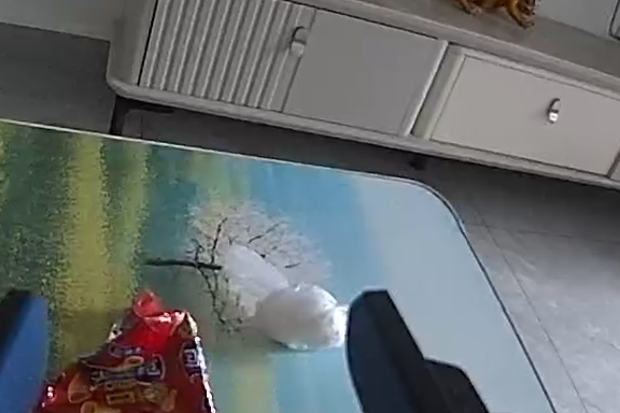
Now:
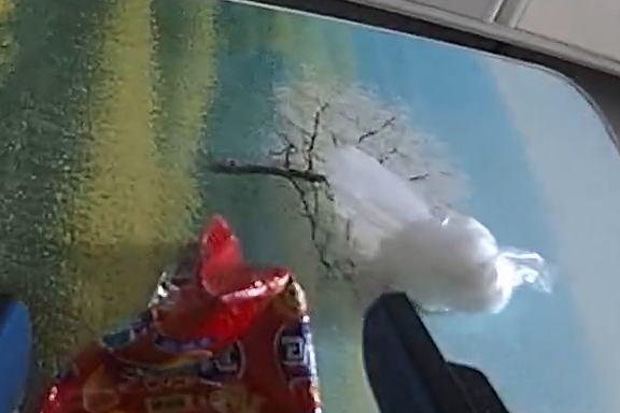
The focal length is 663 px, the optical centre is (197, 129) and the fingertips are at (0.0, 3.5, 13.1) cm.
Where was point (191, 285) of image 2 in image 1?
[130, 325]
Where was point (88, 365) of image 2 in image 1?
[71, 372]
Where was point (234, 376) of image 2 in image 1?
[158, 378]
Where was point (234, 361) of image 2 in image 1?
[158, 368]
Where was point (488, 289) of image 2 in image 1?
[327, 331]
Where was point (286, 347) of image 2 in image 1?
[187, 356]
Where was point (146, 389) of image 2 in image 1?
[106, 389]
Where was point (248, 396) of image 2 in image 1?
[167, 390]
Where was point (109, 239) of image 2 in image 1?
[78, 307]
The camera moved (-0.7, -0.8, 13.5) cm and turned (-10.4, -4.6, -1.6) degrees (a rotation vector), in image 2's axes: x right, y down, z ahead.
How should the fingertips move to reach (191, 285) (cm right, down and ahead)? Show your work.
Same point in image 1: (130, 325)
Lens distortion: too large to triangulate
Depth by eye ~ 15.7 cm
Right of the camera = (x - centre x) * depth / focal length = (191 - 197) * 15.7 / 663 = -0.1 cm
Down from the camera = (y - centre y) * depth / focal length = (285 - 129) * 15.7 / 663 = 3.7 cm
From the fingertips = (right, down, depth) - fingertips = (-0.1, 3.7, 15.7) - (0.0, 3.5, 13.1) = (-0.1, 0.2, 2.6) cm
Between the fingers? no
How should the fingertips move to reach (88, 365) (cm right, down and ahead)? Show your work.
Same point in image 1: (71, 372)
Lens distortion: too large to triangulate
Depth by eye ~ 17.4 cm
Right of the camera ~ -3.0 cm
Down from the camera ~ 6.5 cm
From the fingertips = (right, down, depth) - fingertips = (-3.0, 6.5, 17.4) - (0.0, 3.5, 13.1) = (-3.0, 3.0, 4.3) cm
Between the fingers? no
